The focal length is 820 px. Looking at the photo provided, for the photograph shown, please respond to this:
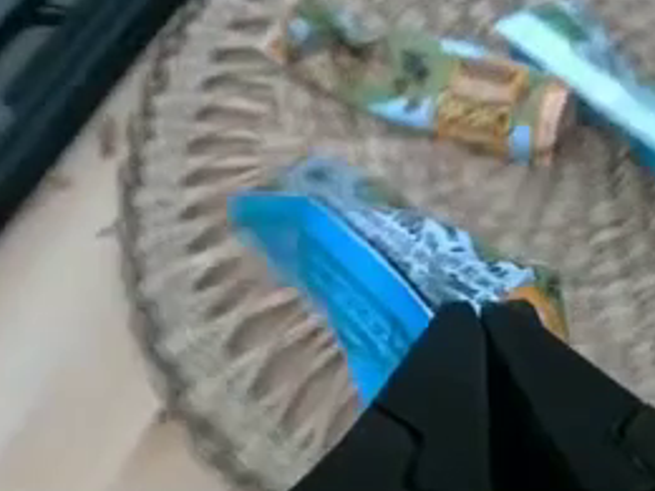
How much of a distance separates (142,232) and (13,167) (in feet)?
0.235

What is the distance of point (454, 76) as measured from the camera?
307 millimetres

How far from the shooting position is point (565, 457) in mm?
66

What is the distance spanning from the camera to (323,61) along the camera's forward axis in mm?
340

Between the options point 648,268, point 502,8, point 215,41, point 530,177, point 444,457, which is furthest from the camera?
point 215,41

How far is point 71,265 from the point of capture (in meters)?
0.349

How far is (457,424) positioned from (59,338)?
28.9 centimetres

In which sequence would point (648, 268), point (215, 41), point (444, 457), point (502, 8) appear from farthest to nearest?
1. point (215, 41)
2. point (502, 8)
3. point (648, 268)
4. point (444, 457)

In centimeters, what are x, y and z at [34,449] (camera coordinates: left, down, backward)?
(10.8, 7.5, -31.7)

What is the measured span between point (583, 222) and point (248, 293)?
0.127m

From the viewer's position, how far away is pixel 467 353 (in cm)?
8.7

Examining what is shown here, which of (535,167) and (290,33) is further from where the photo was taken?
(290,33)

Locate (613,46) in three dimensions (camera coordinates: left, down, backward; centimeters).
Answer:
(-10.6, -7.4, -29.0)

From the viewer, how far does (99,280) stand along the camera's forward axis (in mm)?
342

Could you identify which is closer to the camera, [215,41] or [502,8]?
[502,8]

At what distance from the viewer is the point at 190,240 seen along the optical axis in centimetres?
33.3

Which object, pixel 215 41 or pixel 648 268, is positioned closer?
pixel 648 268

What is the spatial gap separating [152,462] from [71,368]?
53 millimetres

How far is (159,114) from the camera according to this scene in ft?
1.207

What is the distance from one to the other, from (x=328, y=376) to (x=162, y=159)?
12.6cm

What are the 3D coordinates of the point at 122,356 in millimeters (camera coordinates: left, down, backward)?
(78, 42, -323)

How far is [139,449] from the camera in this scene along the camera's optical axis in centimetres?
30.5

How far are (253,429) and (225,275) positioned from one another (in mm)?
62
